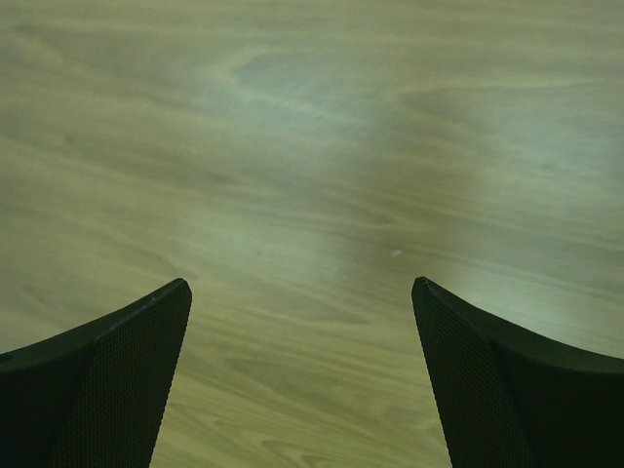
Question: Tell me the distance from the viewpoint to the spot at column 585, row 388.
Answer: 5.4 centimeters.

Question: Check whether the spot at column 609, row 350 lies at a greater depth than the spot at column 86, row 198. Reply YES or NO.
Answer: NO.

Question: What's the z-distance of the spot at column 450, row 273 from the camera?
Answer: 23.7 centimeters.

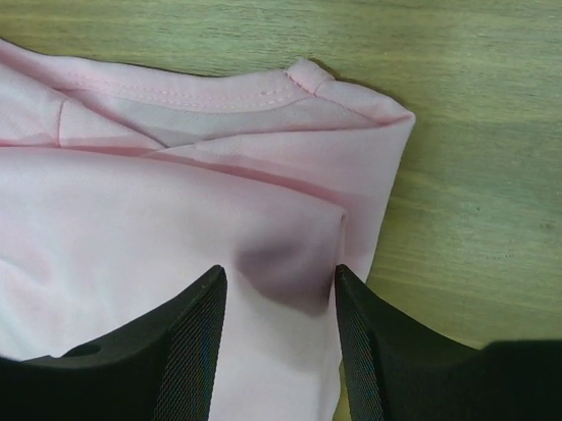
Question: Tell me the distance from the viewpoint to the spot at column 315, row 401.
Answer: 17.6 centimeters.

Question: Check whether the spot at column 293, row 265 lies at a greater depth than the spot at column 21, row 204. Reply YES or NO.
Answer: NO.

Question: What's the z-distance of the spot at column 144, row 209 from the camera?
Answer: 16.8 centimeters.

